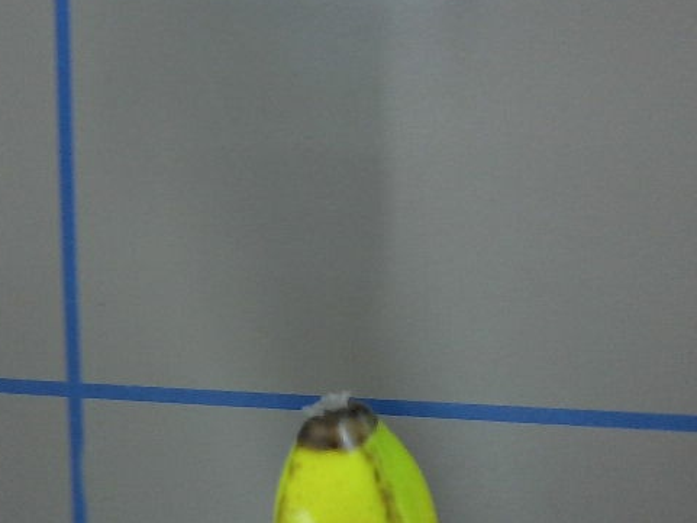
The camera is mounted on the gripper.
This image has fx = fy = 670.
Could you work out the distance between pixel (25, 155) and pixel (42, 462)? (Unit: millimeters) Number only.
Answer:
203
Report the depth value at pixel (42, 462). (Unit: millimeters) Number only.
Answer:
437
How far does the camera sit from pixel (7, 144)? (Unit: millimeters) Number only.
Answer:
413
